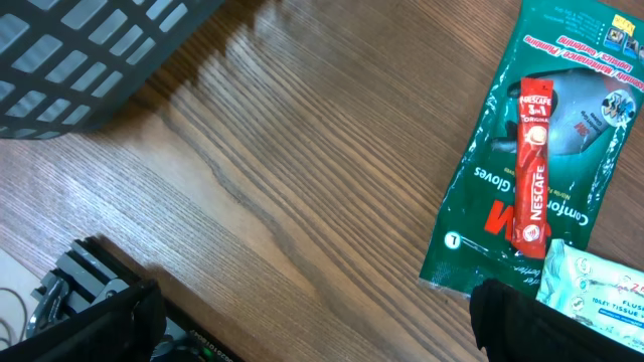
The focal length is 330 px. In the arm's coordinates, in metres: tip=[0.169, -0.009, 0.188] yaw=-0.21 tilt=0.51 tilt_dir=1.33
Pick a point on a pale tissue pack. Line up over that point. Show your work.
Pale tissue pack: pixel (591, 288)
Spot straight below the gripper: (318, 230)
Offset right in the picture ≈ 0.224 m
Offset up in the picture ≈ -0.043 m
Picture right, in the arm's axes = (cos(yaw), sin(yaw)) = (cos(-0.21), sin(-0.21)) = (0.978, -0.208)
Picture up, in the arm's axes = (-sin(yaw), cos(yaw)) = (0.208, 0.978)
Move = offset right × picture right + offset up × picture up = 0.224 × (0.978, -0.208) + (-0.043) × (0.208, 0.978) = (0.210, -0.089) m
Goal = tip + move = (0.169, -0.009) + (0.210, -0.089) = (0.379, -0.098) m
Distance to move = √(0.210² + (-0.089)²) = 0.228 m
Lined up already (within 0.02 m)? 0.228 ≥ 0.02, so no
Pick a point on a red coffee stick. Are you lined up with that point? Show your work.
Red coffee stick: pixel (535, 101)
Spot straight below the gripper: (318, 230)
Offset right in the picture ≈ 0.187 m
Offset up in the picture ≈ 0.115 m
Picture right, in the arm's axes = (cos(yaw), sin(yaw)) = (cos(-0.21), sin(-0.21)) = (0.978, -0.208)
Picture up, in the arm's axes = (-sin(yaw), cos(yaw)) = (0.208, 0.978)
Move = offset right × picture right + offset up × picture up = 0.187 × (0.978, -0.208) + 0.115 × (0.208, 0.978) = (0.207, 0.074) m
Goal = tip + move = (0.169, -0.009) + (0.207, 0.074) = (0.376, 0.065) m
Distance to move = √(0.207² + 0.074²) = 0.220 m
Lined up (within 0.02 m)? 0.220 ≥ 0.02, so no
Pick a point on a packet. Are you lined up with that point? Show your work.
Packet: pixel (574, 46)
Spot straight below the gripper: (318, 230)
Offset right in the picture ≈ 0.224 m
Offset up in the picture ≈ 0.165 m
Picture right, in the arm's axes = (cos(yaw), sin(yaw)) = (cos(-0.21), sin(-0.21)) = (0.978, -0.208)
Picture up, in the arm's axes = (-sin(yaw), cos(yaw)) = (0.208, 0.978)
Move = offset right × picture right + offset up × picture up = 0.224 × (0.978, -0.208) + 0.165 × (0.208, 0.978) = (0.253, 0.115) m
Goal = tip + move = (0.169, -0.009) + (0.253, 0.115) = (0.422, 0.106) m
Distance to move = √(0.253² + 0.115²) = 0.278 m
Lined up (within 0.02 m)? 0.278 ≥ 0.02, so no
